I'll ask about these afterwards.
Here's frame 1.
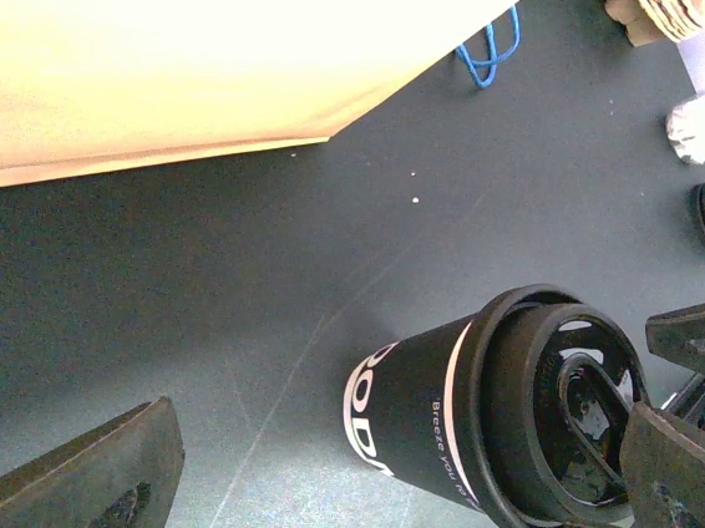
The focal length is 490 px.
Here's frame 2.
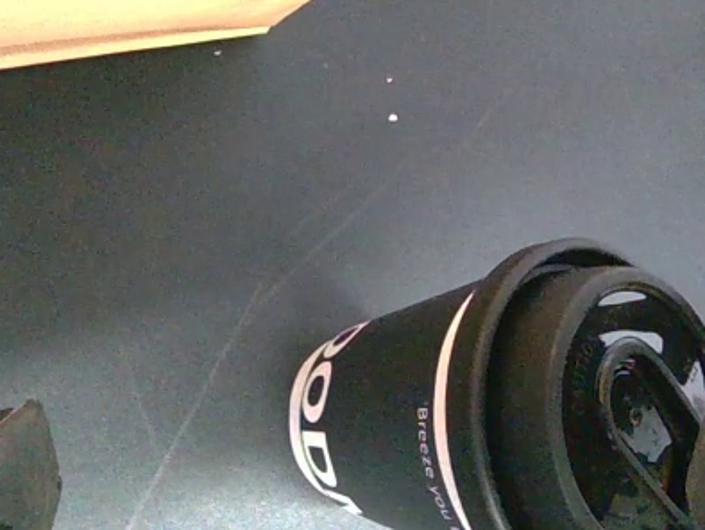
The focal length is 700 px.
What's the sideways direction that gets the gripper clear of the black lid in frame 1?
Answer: left
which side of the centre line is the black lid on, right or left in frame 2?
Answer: right
